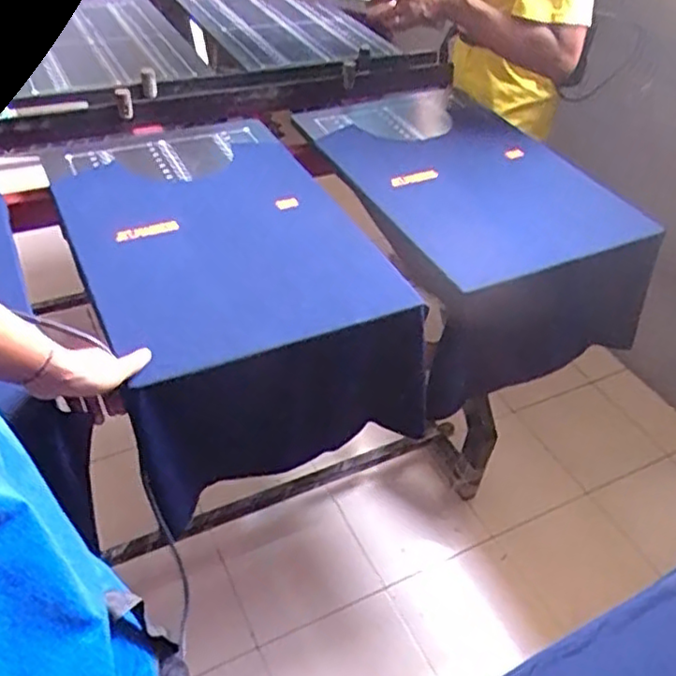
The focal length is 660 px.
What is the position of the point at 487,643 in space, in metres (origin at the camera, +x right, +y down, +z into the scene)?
(0.360, 0.737, 1.600)

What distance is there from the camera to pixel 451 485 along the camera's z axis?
5.795 feet

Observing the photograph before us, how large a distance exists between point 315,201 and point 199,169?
226 mm

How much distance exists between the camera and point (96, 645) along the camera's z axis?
0.38 meters

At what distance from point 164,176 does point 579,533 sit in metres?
1.41

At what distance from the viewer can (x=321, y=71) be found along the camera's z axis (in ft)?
5.32

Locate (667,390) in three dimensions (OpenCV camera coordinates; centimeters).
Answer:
(107.0, 17.2, 215.8)

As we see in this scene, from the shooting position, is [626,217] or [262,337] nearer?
[262,337]

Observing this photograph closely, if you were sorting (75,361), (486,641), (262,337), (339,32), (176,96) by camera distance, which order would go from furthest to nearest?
1. (339,32)
2. (486,641)
3. (176,96)
4. (262,337)
5. (75,361)

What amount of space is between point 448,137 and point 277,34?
795mm

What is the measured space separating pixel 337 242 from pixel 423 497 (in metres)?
0.94

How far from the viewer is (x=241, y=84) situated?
147.4 centimetres

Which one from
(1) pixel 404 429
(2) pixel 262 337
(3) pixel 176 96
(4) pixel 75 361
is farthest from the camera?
(3) pixel 176 96

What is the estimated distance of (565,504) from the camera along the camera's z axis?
6.074 ft

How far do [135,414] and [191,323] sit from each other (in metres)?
0.14

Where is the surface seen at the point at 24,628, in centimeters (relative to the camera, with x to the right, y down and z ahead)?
(-15.9, 14.8, 33.8)

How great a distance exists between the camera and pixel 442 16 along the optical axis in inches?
55.14

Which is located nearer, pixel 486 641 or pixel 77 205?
pixel 77 205

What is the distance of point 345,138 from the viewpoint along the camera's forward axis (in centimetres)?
140.8

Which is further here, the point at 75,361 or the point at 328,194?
the point at 328,194

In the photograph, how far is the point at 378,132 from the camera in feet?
4.60

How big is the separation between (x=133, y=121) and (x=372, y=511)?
1.09m

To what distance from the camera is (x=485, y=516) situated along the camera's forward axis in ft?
6.15
